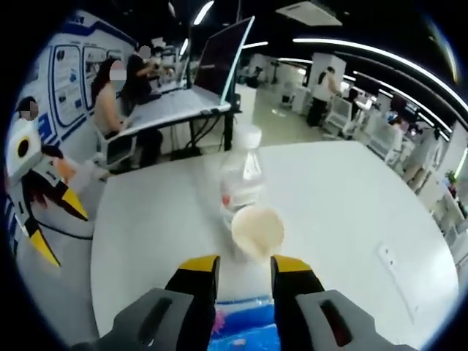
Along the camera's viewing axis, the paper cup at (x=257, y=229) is 19 centimetres out.
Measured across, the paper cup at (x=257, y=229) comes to 7 centimetres.
